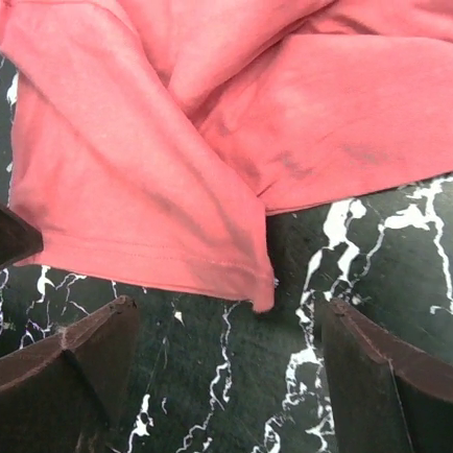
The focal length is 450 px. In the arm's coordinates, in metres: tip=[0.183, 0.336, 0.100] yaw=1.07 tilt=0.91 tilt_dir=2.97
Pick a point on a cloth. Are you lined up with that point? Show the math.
Cloth: pixel (217, 112)
Where the gripper would land if lowered straight down: (297, 285)
Offset right in the picture ≈ -0.041 m
Offset up in the picture ≈ 0.089 m
Picture right, in the arm's axes = (cos(yaw), sin(yaw)) = (cos(1.07), sin(1.07)) = (0.480, 0.877)
Picture up, in the arm's axes = (-sin(yaw), cos(yaw)) = (-0.877, 0.480)
Move = offset right × picture right + offset up × picture up = -0.041 × (0.480, 0.877) + 0.089 × (-0.877, 0.480) = (-0.098, 0.007) m
Goal = tip + move = (0.183, 0.336) + (-0.098, 0.007) = (0.085, 0.343) m
Distance to move = √((-0.098)² + 0.007²) = 0.098 m
Lined up (within 0.02 m)? 0.098 ≥ 0.02, so no
